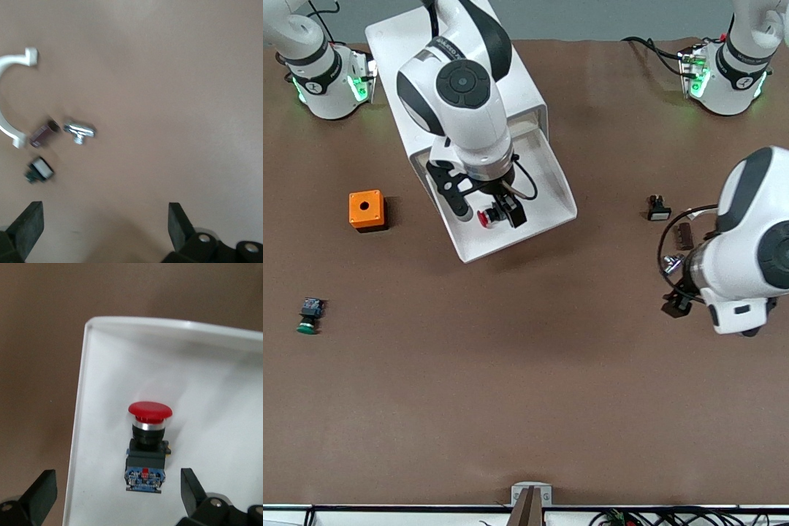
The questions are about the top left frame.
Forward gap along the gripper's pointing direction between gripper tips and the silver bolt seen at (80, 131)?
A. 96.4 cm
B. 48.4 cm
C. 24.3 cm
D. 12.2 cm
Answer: C
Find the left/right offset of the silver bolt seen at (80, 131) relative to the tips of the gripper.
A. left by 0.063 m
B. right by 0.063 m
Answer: A
